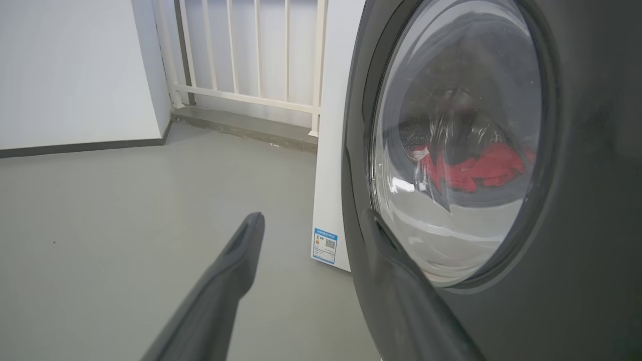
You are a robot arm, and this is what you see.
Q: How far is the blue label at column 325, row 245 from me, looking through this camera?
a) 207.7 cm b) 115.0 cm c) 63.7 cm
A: c
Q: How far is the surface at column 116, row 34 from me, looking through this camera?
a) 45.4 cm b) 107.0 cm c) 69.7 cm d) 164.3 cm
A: b
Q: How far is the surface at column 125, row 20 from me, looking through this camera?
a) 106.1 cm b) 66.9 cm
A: a
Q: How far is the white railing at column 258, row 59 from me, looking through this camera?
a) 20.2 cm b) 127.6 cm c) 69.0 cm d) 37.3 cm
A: b
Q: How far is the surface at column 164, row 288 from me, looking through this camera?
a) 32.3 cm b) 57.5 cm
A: b
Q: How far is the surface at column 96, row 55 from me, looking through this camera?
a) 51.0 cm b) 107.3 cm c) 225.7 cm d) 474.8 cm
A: b
